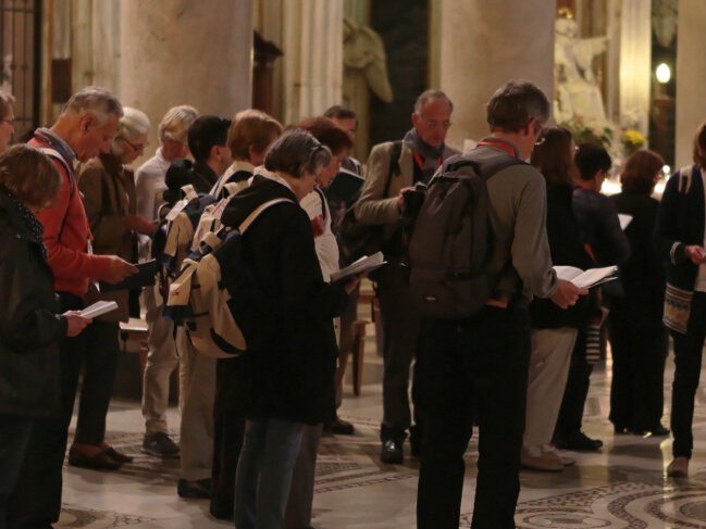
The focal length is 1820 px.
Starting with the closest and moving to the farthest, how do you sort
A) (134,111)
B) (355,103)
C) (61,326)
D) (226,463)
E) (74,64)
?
(61,326), (226,463), (134,111), (74,64), (355,103)

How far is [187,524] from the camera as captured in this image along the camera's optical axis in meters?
7.13

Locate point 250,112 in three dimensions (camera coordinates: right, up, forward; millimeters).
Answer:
(-394, 587, 7042)

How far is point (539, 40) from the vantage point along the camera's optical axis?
37.8 ft

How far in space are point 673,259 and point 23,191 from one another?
11.7 ft

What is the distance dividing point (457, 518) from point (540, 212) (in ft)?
3.53

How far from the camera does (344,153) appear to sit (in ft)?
27.3

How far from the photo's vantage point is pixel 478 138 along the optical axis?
11.6 m

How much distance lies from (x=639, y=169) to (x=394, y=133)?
10364mm

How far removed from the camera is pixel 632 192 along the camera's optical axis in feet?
32.8

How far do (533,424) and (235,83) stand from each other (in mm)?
2827

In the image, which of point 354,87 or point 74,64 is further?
point 354,87

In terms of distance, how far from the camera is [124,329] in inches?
355

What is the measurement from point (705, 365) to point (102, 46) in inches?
221

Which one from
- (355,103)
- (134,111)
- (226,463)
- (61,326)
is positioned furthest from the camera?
(355,103)

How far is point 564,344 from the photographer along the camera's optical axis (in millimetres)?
8328

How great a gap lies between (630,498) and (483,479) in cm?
210

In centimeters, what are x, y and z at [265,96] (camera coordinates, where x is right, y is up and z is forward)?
(-81, 157, 1697)

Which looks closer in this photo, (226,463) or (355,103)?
(226,463)

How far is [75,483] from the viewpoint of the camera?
7.98 m

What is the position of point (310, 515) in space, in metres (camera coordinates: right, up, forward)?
(-0.16, -0.94, 6.81)

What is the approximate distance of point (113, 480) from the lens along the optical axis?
318 inches

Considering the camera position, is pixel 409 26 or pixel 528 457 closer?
pixel 528 457
